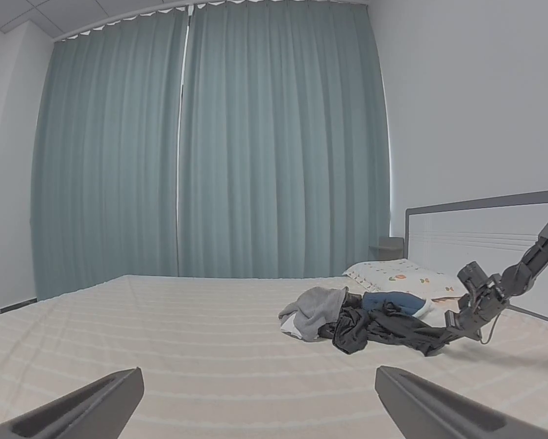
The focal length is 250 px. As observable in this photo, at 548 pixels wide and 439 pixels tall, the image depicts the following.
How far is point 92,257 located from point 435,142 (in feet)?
8.879

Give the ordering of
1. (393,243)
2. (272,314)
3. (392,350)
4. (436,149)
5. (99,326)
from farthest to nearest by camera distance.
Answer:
(393,243) → (436,149) → (272,314) → (99,326) → (392,350)

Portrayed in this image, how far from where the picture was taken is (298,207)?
1945mm

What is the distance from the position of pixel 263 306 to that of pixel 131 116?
77.40 inches

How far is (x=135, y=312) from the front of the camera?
829mm

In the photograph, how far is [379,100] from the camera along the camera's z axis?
6.598 feet

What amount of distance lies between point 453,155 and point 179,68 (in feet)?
7.041

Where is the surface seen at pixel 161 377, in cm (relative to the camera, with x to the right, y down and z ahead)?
(-23.7, 33.1, 44.3)

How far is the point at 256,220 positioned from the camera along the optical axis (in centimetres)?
193.1

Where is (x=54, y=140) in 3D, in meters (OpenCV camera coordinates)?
(-2.122, -0.836, 1.930)

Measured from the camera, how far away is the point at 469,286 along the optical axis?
457 mm

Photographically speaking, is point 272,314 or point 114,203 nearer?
point 272,314

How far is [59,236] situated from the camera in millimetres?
1890

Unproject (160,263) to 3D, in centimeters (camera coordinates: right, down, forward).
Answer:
(-90.9, 33.8, 188.3)

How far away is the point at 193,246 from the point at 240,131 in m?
0.972

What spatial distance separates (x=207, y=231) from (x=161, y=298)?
35.62 inches

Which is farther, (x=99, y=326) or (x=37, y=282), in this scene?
(x=37, y=282)

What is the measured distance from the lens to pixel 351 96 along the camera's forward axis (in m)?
2.005

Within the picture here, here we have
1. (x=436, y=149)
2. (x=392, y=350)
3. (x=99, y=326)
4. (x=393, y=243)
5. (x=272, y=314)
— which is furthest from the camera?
(x=393, y=243)

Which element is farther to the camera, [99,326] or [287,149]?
[287,149]

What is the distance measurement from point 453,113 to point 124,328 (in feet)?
5.826

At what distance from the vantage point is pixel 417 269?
4.014 ft

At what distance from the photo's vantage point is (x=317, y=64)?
2007mm
